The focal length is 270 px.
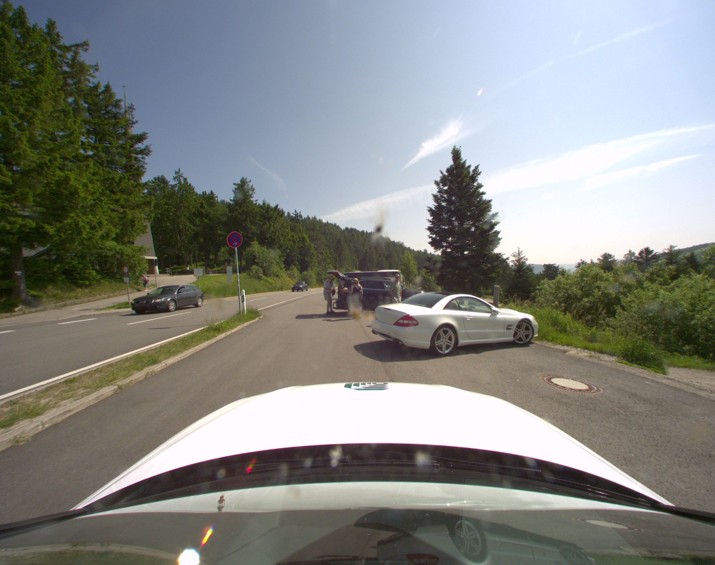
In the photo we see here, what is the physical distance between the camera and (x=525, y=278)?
26691 millimetres

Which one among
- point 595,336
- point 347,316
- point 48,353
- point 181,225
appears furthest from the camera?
point 181,225

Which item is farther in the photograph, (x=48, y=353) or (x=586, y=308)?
(x=586, y=308)

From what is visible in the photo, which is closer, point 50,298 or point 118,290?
point 50,298

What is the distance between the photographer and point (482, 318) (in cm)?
612

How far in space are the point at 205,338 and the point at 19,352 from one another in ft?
12.5

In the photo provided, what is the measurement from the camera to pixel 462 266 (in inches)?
708

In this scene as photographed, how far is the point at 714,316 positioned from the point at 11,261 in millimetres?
38406

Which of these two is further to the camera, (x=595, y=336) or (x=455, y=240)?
(x=455, y=240)

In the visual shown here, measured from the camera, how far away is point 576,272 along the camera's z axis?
21.6m

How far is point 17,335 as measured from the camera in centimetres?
834

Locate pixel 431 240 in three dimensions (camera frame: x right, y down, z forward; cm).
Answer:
(516, -303, 2016)

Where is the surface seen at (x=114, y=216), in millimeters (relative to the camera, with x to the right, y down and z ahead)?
(-21363, -5465, 23071)

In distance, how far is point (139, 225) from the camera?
2696 centimetres

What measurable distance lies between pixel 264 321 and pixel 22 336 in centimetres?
676

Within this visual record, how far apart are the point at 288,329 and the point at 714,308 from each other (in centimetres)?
1489

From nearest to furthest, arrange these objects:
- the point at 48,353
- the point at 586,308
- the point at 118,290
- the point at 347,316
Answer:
1. the point at 48,353
2. the point at 347,316
3. the point at 586,308
4. the point at 118,290

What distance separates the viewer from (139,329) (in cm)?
876

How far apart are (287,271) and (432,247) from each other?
1923 inches

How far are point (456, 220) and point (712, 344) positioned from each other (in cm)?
1320

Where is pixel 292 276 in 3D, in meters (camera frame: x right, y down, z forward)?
(-17.28, -1.11, 65.84)

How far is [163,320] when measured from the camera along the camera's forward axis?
10.9m

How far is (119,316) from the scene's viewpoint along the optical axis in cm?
1329
